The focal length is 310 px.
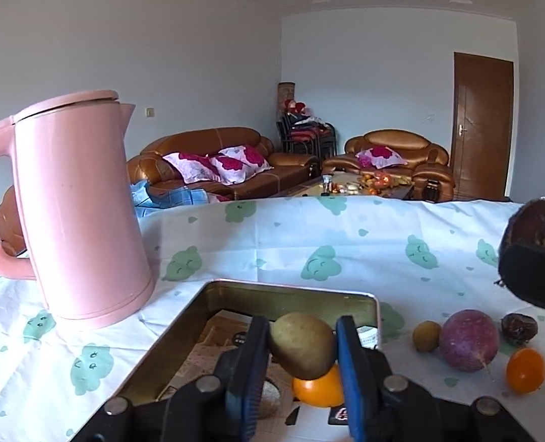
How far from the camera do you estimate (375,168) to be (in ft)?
10.82

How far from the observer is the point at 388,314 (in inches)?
10.86

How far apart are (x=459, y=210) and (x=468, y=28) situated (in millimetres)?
4444

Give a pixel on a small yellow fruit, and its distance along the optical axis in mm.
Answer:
(426, 335), 218 mm

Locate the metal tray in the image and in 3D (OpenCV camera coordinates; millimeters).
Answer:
[291,290], at (16, 58, 253)

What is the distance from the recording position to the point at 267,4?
12.500ft

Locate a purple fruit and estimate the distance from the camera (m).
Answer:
(469,340), 0.179 m

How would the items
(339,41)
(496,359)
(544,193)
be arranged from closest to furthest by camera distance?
(496,359) < (544,193) < (339,41)

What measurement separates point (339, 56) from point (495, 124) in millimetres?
2458

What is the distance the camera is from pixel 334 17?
12.787 ft

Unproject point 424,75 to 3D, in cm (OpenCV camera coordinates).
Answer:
(203.9, -207.7, 356.1)

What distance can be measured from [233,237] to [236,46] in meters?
3.94

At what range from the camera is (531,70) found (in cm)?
244.1

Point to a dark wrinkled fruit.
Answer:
[519,329]

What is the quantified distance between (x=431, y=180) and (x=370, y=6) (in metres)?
2.84

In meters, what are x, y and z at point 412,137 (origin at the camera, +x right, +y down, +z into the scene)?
(1.766, -1.107, 3.570)

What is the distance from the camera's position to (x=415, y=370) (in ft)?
0.67

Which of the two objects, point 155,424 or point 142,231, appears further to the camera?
point 142,231

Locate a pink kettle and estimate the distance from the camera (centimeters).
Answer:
(77, 206), 24.4 centimeters

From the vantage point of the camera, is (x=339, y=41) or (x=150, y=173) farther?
(x=339, y=41)

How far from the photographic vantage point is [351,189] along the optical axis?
2038 millimetres

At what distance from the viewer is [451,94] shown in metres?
3.46

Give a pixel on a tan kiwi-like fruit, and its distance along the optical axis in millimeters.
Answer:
(302, 344), 101 millimeters
